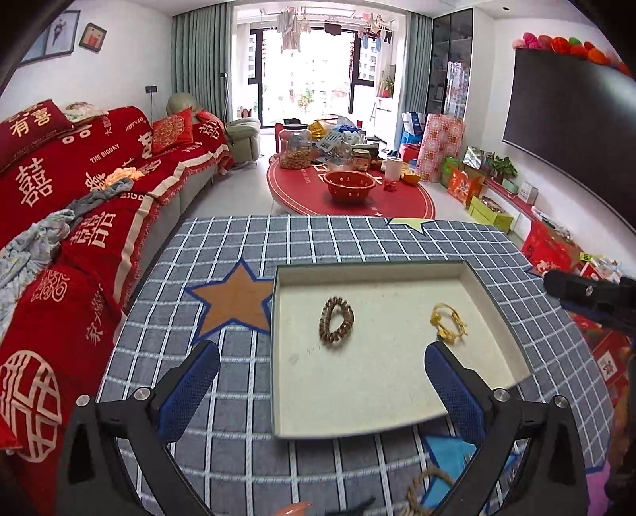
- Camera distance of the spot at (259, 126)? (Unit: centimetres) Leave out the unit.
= 225.8
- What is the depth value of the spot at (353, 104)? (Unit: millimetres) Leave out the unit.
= 3844
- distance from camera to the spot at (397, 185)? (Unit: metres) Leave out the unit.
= 0.986
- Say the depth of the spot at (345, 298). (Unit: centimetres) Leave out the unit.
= 31.6
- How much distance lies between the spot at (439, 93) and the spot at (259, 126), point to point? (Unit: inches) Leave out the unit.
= 89.0
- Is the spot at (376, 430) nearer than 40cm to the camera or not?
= yes
